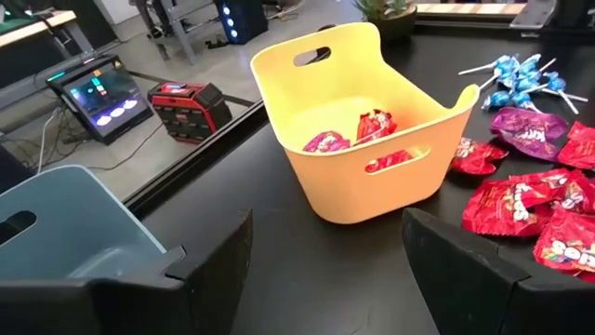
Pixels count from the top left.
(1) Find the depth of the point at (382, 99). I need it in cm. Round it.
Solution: 45 cm
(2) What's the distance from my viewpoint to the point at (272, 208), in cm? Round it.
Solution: 37 cm
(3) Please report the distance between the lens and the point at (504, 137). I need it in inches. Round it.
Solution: 14 in
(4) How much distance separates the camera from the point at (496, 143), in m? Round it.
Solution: 0.37 m
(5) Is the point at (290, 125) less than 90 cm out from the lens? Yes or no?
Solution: Yes
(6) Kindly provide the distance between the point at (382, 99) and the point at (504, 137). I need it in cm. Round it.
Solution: 16 cm
